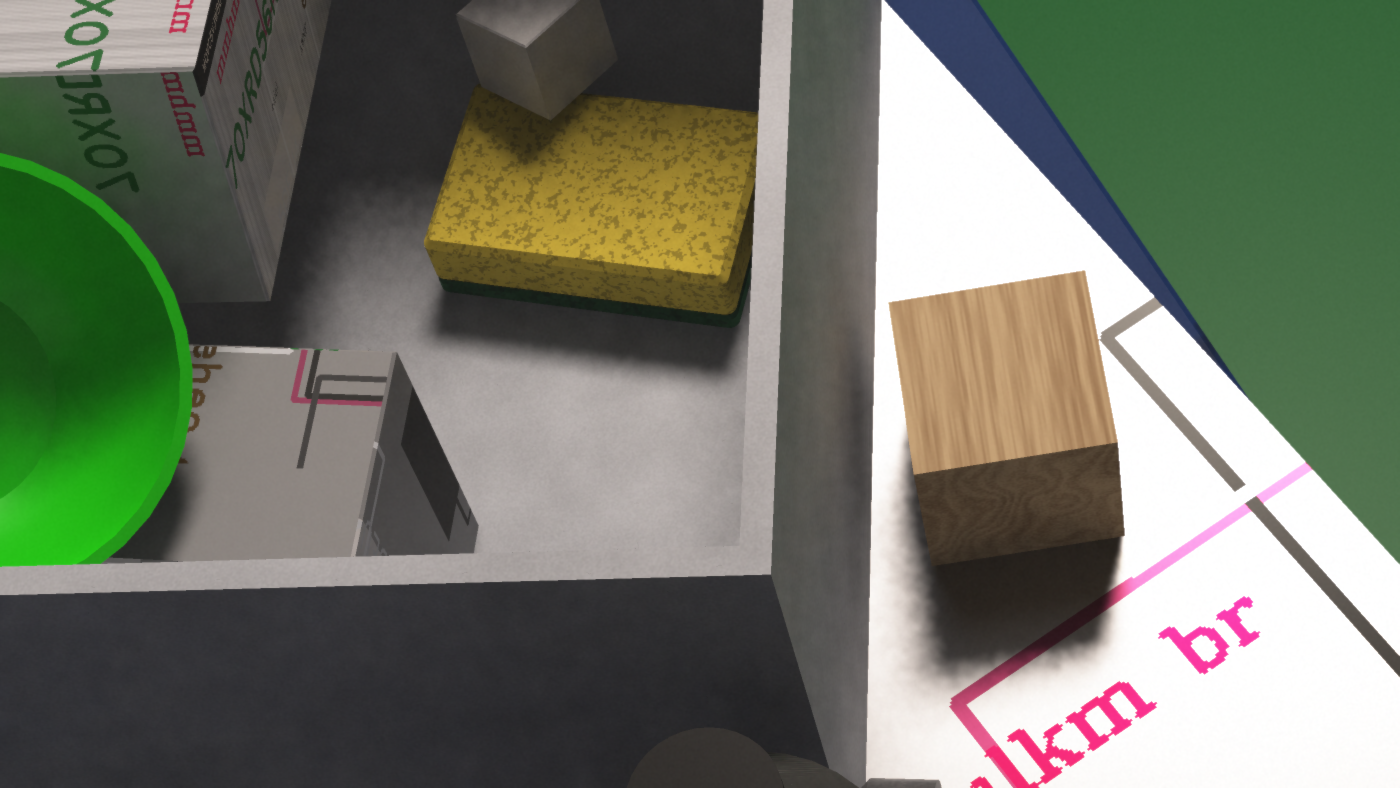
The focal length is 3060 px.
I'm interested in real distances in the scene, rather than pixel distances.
<question>how far apart the spot at pixel [820, 610] and the spot at pixel [930, 432]</question>
<answer>The distance from the spot at pixel [820, 610] to the spot at pixel [930, 432] is 8.5cm.</answer>
<question>Is the cube seen at [1008, 418] less than 170cm from the camera? True or false?</question>
<answer>true</answer>
<question>If I'm looking through this camera, how far away is the sponge seen at [601, 207]?</question>
<answer>The sponge seen at [601, 207] appears at a camera distance of 82.4cm.</answer>
<question>the depth at the spot at pixel [820, 610]?</question>
<answer>The spot at pixel [820, 610] lies at roughly 67.9cm from the camera.</answer>
<question>Please report the distance between the lens and the block seen at [537, 49].</question>
<answer>The z-distance from the camera to the block seen at [537, 49] is 81.8cm.</answer>
<question>What distance separates the block seen at [537, 49] from the sponge seen at [601, 207]?</question>
<answer>Measured point to point, the block seen at [537, 49] and the sponge seen at [601, 207] are 4.5cm apart.</answer>
<question>At what distance from the camera does the spot at pixel [730, 732] appear?</question>
<answer>The range from the camera to the spot at pixel [730, 732] is 57.3cm.</answer>
<question>Estimate the camera's range to the spot at pixel [46, 447].</question>
<answer>Relative to the camera, the spot at pixel [46, 447] sits at a depth of 72.8cm.</answer>
